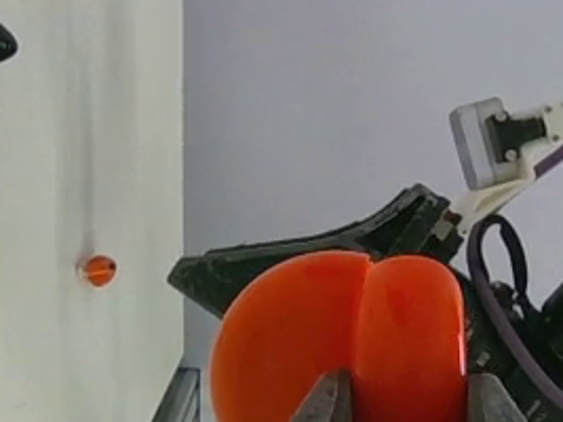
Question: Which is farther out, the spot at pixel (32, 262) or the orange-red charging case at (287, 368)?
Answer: the spot at pixel (32, 262)

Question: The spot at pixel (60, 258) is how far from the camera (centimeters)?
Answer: about 40.9 cm

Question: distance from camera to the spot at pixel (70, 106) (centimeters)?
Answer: about 41.8 cm

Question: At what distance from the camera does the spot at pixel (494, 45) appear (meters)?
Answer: about 0.741 m

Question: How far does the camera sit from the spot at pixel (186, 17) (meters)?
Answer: about 0.760 m

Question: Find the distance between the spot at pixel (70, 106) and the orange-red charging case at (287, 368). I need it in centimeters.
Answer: about 29.2 cm

